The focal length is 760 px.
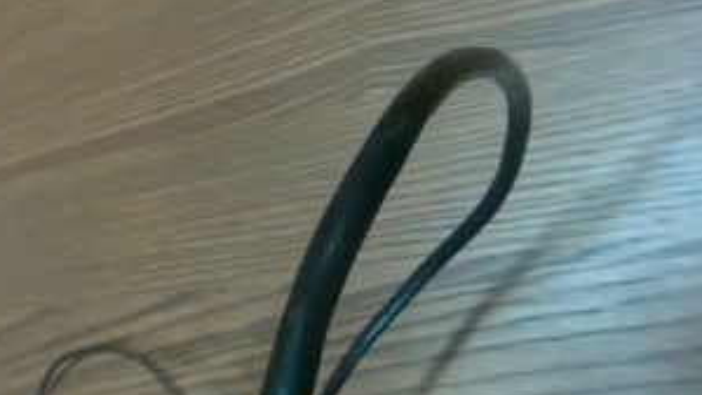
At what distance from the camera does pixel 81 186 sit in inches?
16.98

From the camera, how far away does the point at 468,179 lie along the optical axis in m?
0.334

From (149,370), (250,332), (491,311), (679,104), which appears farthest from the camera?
(149,370)

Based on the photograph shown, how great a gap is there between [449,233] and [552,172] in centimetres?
4.9

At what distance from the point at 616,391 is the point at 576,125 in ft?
0.341

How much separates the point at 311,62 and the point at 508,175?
0.367ft

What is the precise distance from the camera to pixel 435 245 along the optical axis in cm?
33.8

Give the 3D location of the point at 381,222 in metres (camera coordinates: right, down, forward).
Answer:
(0.013, 0.011, 0.350)

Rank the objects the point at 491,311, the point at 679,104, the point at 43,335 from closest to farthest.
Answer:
the point at 679,104 < the point at 491,311 < the point at 43,335

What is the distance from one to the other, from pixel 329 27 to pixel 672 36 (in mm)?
149

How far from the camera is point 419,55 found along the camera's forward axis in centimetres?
34.8

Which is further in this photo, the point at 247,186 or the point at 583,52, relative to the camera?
the point at 247,186

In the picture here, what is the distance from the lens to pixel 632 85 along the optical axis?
1.015 ft

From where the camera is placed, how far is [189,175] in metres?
0.399

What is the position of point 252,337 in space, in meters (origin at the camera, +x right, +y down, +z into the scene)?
(-0.049, 0.069, 0.374)

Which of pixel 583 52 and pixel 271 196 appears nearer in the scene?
pixel 583 52

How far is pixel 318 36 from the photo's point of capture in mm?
372

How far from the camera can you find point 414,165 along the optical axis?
0.345m

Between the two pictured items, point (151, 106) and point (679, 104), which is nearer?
point (679, 104)

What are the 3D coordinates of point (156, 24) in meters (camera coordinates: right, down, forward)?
(-0.110, -0.097, 0.417)

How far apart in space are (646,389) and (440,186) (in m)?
0.112

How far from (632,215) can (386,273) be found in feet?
0.343

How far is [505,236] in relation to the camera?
326 millimetres
